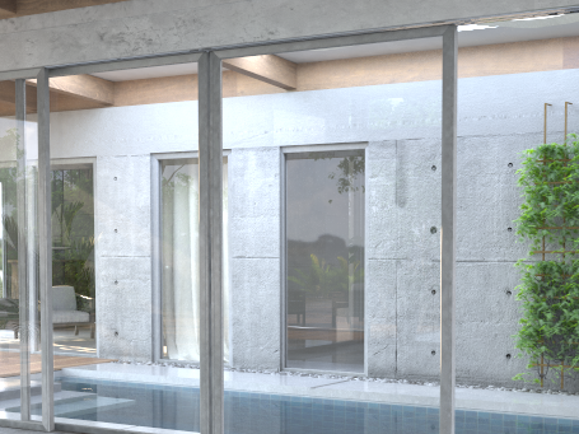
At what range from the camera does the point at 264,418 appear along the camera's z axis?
755cm

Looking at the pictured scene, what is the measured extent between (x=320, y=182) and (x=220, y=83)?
1051 millimetres

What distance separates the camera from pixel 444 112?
22.5ft

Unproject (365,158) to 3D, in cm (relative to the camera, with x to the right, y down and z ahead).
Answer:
(48, -37, 716)

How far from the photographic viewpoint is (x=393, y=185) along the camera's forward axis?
23.1 feet

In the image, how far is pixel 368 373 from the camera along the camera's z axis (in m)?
7.12

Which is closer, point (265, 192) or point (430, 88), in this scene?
point (430, 88)

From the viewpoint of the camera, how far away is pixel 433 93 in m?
6.92

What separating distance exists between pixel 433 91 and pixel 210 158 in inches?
67.5

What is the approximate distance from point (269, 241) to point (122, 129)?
1506 mm

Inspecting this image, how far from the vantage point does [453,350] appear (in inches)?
268

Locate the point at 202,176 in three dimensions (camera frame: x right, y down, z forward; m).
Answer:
(-0.59, -0.28, 7.85)

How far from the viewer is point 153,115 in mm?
8115

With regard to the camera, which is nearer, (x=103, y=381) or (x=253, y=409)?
(x=253, y=409)

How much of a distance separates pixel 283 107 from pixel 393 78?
2.72ft

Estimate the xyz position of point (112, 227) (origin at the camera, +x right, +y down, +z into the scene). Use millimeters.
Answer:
(-1290, 79, 8306)

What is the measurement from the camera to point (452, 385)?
680 cm

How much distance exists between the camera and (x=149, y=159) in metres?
8.12

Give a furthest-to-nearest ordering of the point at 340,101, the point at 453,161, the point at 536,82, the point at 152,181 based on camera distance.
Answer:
the point at 536,82, the point at 152,181, the point at 340,101, the point at 453,161

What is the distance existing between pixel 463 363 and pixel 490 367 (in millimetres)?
291

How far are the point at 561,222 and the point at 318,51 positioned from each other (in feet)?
14.0

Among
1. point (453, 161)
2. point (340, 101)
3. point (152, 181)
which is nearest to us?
point (453, 161)
